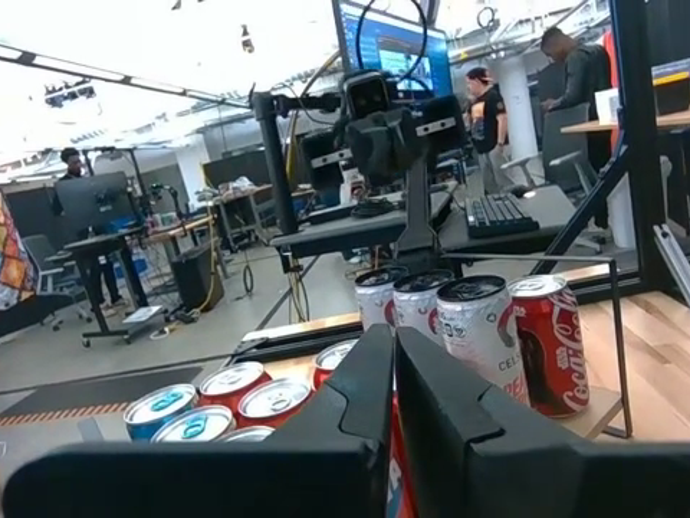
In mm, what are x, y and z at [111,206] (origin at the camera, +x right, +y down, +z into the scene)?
(-2059, -462, 4114)

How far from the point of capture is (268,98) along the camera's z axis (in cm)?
124.4

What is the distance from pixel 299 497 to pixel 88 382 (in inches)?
154.44

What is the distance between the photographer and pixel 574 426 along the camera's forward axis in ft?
1.335

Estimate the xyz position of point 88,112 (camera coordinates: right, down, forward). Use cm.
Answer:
(-274.3, -155.9, 498.7)

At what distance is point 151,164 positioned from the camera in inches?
203.79

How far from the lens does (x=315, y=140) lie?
529mm

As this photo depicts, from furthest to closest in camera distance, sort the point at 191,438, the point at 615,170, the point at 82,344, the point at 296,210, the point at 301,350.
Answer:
the point at 82,344
the point at 296,210
the point at 301,350
the point at 615,170
the point at 191,438

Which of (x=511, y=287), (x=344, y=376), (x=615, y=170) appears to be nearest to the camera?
(x=344, y=376)

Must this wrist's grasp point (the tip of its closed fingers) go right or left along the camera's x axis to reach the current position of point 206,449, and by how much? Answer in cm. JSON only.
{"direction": "left", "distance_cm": 2.2}

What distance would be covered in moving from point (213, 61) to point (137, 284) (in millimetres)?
2470

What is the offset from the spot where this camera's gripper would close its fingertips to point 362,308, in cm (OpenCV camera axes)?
(0.5, 2.6, 32.6)

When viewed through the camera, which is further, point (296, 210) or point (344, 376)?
point (296, 210)

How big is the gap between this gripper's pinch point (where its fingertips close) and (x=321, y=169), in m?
0.442

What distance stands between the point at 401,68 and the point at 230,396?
1121mm

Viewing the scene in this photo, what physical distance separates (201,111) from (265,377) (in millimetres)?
5389

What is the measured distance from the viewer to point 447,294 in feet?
1.189

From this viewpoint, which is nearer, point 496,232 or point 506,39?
point 496,232

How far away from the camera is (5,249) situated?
514.1cm

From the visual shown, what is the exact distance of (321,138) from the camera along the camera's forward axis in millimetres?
530

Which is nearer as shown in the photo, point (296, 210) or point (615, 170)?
point (615, 170)

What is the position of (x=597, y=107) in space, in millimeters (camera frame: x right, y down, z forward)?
(1707, -1026, 3117)

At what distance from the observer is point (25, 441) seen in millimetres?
2688

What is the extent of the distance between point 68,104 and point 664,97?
5.277m

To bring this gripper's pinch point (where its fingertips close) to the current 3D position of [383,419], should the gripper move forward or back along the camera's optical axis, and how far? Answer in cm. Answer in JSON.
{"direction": "back", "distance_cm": 4.6}

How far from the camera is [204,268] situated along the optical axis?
181.79 inches
